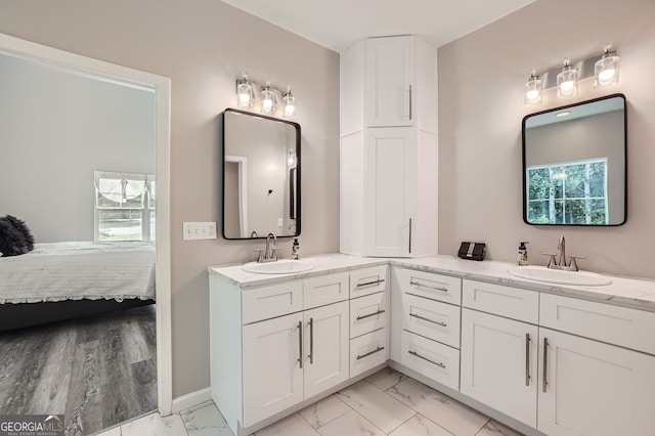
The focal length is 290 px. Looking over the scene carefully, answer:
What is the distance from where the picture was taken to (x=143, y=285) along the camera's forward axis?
327 cm

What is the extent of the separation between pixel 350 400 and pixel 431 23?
282cm

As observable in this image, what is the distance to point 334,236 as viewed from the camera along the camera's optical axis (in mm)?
2641

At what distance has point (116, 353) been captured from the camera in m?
2.52

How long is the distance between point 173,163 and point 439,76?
229cm

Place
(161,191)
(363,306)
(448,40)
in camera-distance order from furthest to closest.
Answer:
(448,40)
(363,306)
(161,191)

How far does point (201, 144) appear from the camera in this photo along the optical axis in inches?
75.5

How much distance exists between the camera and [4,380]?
81.1 inches

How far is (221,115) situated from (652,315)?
2.50m

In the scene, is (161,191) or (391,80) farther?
(391,80)

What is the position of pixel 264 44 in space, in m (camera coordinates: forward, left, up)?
(2.21, 0.48, 1.33)

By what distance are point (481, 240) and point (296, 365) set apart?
1.68 meters

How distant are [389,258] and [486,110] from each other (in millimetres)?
1399

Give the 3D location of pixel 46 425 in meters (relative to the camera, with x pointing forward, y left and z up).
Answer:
(1.62, 1.57, -1.16)

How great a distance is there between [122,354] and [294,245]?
1.80 meters

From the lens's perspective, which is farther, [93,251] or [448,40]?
[93,251]

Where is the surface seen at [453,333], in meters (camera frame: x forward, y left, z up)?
(1.86, -0.81, -0.74)

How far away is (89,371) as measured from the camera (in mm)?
2232

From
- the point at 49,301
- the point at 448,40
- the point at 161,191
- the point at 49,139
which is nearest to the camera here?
the point at 161,191

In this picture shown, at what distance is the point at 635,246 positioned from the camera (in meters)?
1.63

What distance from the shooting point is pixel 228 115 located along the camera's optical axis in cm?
199

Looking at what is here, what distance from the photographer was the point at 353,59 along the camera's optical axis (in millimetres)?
2533
